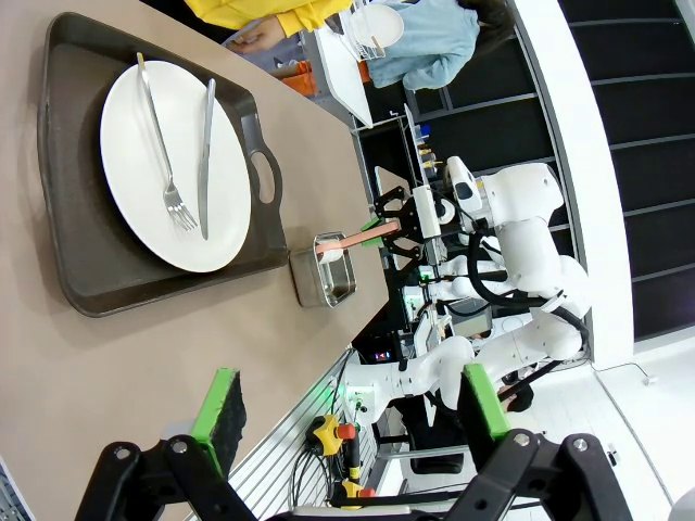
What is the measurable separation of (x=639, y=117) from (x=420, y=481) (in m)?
4.76

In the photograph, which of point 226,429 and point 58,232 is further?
point 58,232

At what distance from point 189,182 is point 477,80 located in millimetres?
5034

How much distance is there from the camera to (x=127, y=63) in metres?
0.35

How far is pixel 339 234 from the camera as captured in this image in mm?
753

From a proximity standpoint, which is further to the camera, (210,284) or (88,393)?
(210,284)

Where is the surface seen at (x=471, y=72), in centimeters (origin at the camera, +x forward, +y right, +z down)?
(450.5, 162.4, -250.8)

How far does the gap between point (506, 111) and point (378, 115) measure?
1.70 metres

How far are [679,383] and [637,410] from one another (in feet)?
2.24

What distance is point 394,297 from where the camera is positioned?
2.12 m

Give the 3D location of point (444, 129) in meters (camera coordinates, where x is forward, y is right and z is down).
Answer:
(4.794, 1.275, -1.767)

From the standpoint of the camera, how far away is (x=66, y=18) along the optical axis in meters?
0.25

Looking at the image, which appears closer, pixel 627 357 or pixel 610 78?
pixel 610 78

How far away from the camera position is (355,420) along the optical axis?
3.741ft

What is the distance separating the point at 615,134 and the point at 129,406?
5.24 m

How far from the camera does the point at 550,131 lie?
4.23 m

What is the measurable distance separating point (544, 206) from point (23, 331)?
26.66 inches

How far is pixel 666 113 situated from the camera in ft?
11.49

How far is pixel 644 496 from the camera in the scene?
6.327ft

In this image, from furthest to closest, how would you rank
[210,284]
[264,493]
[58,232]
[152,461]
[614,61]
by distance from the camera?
[614,61], [264,493], [210,284], [58,232], [152,461]

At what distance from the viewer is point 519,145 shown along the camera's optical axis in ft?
14.72

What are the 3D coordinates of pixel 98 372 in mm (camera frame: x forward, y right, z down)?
(279, -208, 89)

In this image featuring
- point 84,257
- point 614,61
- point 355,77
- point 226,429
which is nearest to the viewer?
point 226,429
